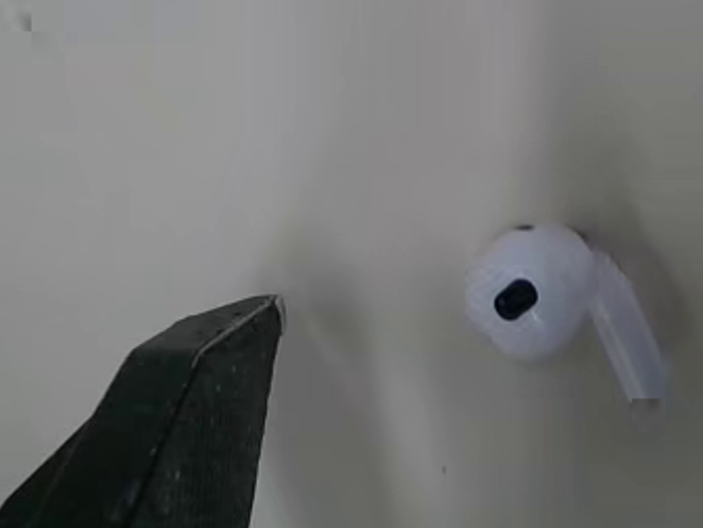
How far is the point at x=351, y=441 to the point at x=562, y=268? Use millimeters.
40

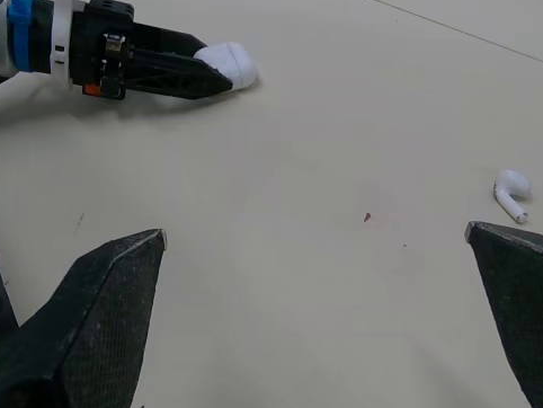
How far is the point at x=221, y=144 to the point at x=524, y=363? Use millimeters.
228

